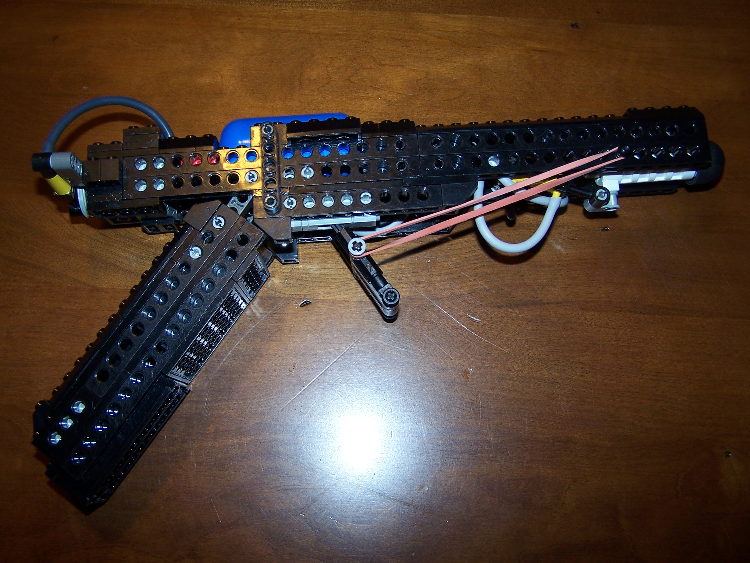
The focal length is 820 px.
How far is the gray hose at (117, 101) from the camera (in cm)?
38.1
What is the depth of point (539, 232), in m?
0.356
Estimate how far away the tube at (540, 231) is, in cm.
36.2
